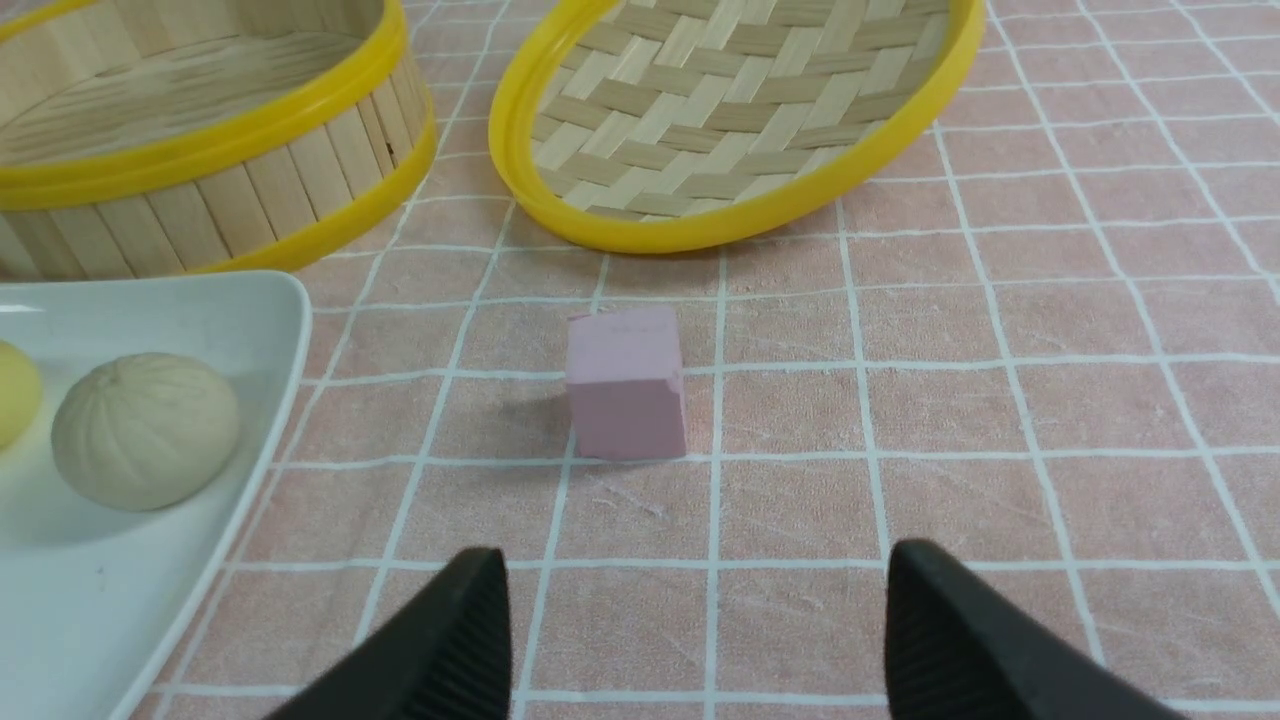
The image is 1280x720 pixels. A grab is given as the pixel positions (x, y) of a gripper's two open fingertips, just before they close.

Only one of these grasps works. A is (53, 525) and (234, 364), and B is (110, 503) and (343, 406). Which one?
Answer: A

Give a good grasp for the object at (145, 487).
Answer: [[46, 521], [272, 380]]

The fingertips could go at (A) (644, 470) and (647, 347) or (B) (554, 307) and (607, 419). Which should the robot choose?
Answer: A

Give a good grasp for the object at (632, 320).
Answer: [[550, 412], [719, 399]]

